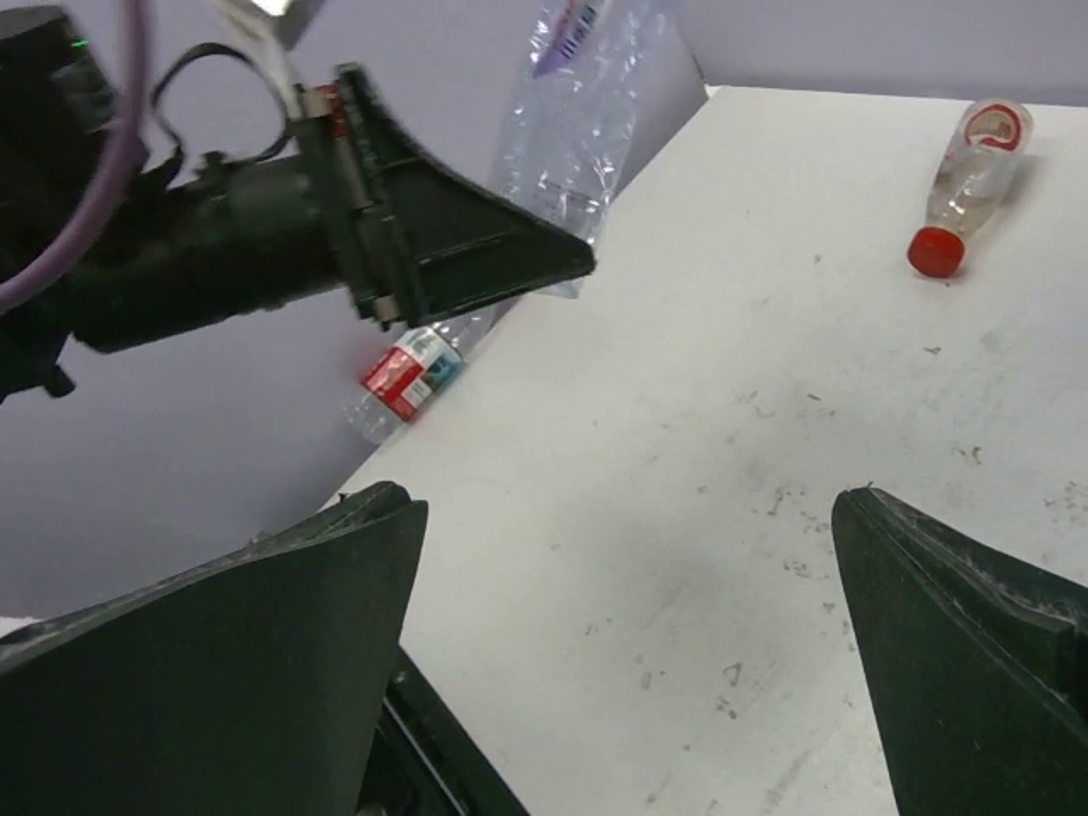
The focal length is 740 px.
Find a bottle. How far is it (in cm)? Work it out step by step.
Pixel: (973, 174)
Opposite edges: (927, 276), (1007, 103)
Apparent size = sqrt((1007 - 927)^2 + (276 - 103)^2) = 191 px
Physical size ≈ 15.0 cm
Distance = focal length * physical size / apparent size = 740 * 15.0 / 191 = 58.1 cm
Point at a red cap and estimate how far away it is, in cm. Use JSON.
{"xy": [939, 250], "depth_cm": 55.8}
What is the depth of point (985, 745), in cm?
8.7
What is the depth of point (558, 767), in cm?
47.1
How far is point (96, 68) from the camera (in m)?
0.242
